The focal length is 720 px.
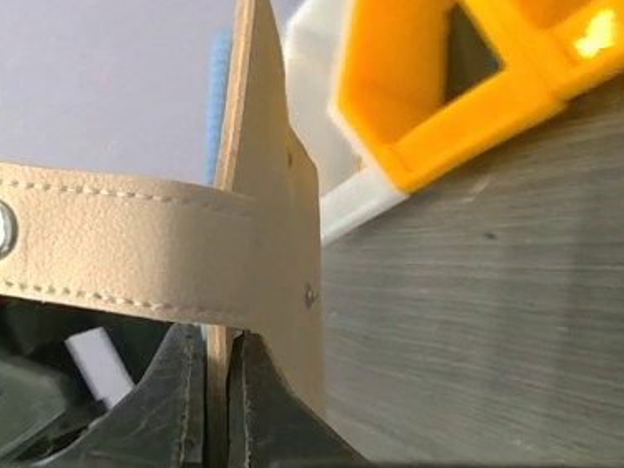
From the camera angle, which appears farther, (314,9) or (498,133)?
(314,9)

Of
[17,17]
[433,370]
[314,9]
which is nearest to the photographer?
[433,370]

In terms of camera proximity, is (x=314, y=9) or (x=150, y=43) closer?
(x=314, y=9)

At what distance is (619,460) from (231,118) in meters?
0.22

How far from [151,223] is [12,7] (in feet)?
2.56

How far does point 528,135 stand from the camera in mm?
385

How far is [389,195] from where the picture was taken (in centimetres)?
43.1

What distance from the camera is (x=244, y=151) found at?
126 millimetres

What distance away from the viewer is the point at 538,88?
325 mm

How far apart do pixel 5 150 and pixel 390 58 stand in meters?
0.51

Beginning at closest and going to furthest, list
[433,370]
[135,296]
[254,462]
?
[254,462], [135,296], [433,370]

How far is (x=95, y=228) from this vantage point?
10.3cm

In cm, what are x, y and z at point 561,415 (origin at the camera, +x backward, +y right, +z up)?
(-30.4, 10.2, -7.5)

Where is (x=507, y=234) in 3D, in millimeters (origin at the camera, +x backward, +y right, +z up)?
(-375, 97, -1)

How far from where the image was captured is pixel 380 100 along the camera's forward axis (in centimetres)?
42.5

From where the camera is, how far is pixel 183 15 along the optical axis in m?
0.85

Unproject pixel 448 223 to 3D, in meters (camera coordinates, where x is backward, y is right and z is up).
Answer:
(-0.426, 0.078, 0.006)

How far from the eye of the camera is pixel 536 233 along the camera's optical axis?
0.35 meters

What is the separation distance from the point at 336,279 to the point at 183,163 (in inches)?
14.62

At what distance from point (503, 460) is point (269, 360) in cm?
24.1

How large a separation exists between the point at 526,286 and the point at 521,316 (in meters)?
0.01

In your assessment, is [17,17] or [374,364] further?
[17,17]

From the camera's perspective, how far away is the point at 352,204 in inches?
18.23
